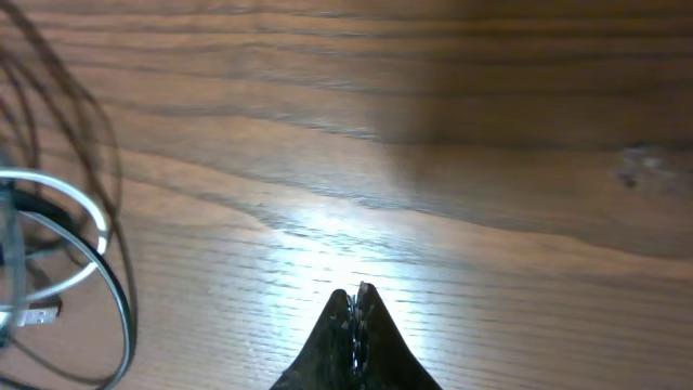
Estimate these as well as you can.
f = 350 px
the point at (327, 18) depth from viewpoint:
0.124 m
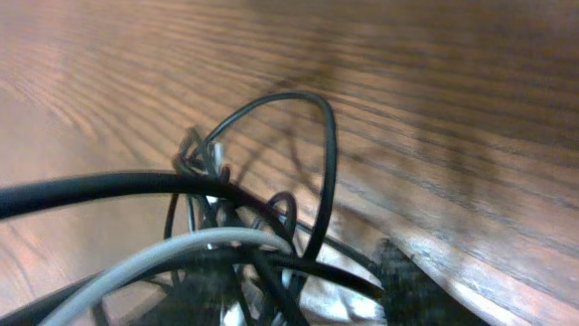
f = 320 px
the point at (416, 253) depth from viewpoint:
0.154 m
